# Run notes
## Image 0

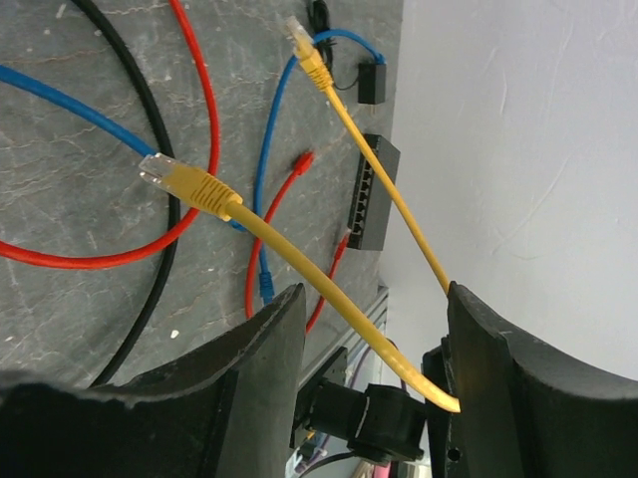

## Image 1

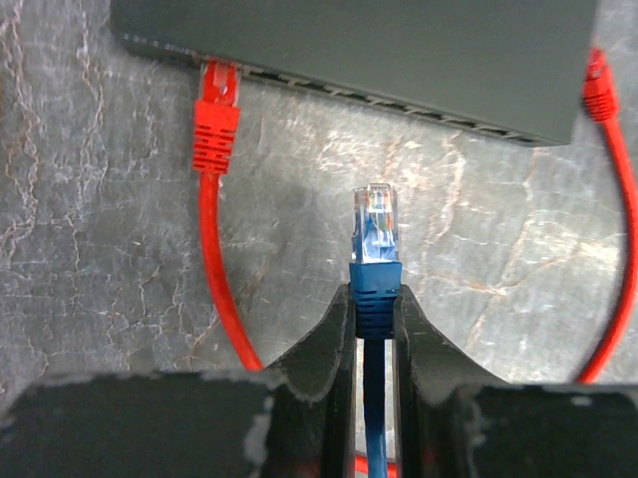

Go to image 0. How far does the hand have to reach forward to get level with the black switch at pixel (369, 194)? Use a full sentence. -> Along the gripper's pointing direction, the black switch at pixel (369, 194) lies ahead of the fingertips by 34.3 cm.
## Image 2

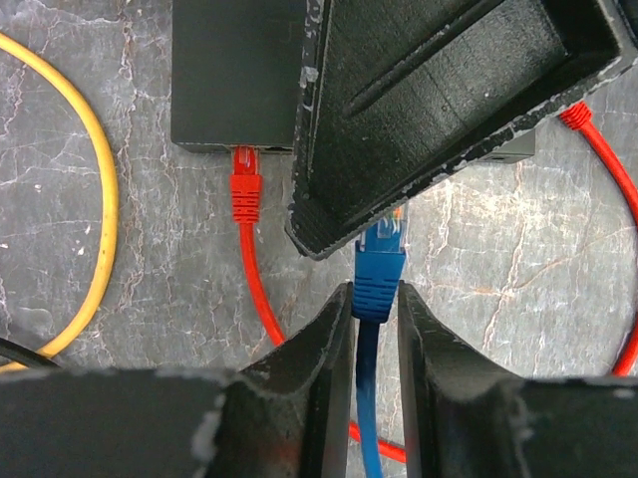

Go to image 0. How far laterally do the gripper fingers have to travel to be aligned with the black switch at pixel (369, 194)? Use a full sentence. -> Taken left-right from the claw, the black switch at pixel (369, 194) is located 1.5 cm left.
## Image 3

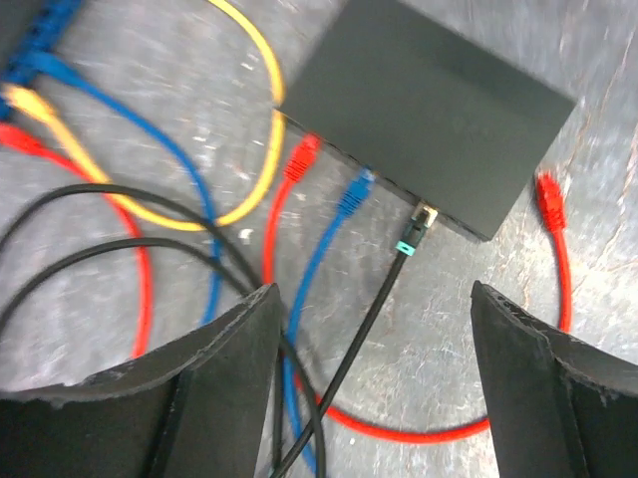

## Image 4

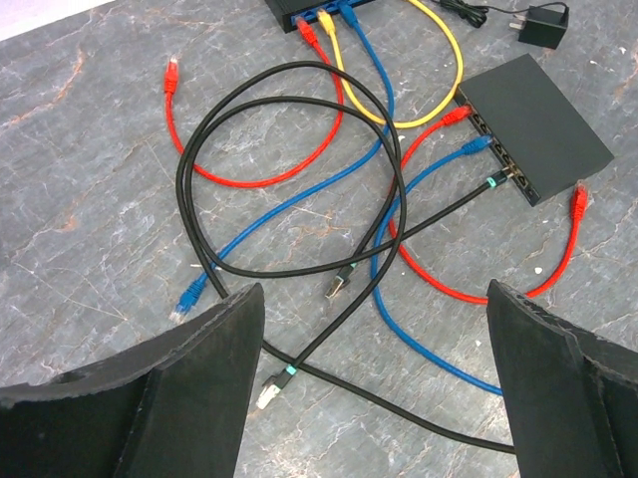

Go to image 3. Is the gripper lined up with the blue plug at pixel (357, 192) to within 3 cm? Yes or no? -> no
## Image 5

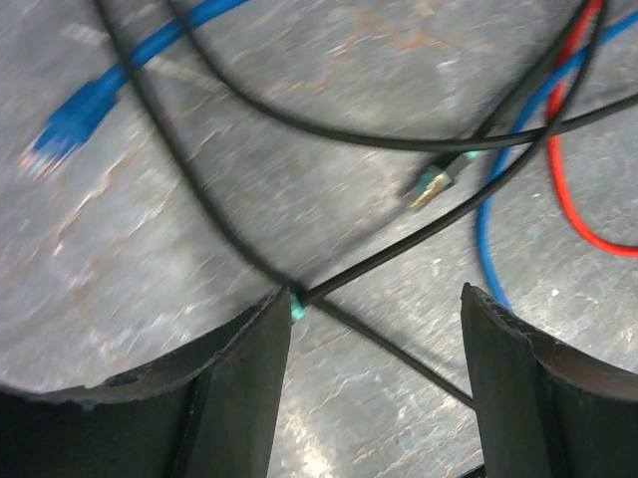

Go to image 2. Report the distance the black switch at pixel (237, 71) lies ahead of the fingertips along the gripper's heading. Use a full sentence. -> Measured along the approach axis, the fingertips are short of the black switch at pixel (237, 71) by 9.0 cm.
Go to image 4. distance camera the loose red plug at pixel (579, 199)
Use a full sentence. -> Along the camera's viewing axis, the loose red plug at pixel (579, 199) is 44.8 cm out.
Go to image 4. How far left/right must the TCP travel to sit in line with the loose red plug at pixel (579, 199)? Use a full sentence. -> The horizontal offset in the image from the tool tip to the loose red plug at pixel (579, 199) is 20.8 cm right.
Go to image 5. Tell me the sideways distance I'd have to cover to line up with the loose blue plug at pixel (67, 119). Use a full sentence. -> The horizontal offset in the image from the tool tip to the loose blue plug at pixel (67, 119) is 11.4 cm left.
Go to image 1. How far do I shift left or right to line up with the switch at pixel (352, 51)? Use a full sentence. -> Measured sideways from the fingers, the position of the switch at pixel (352, 51) is 0.7 cm left.
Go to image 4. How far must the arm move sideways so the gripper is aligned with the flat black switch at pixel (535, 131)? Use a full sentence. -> The sideways correction needed to align the end effector with the flat black switch at pixel (535, 131) is 16.7 cm right.
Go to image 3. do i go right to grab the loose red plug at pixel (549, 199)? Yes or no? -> yes
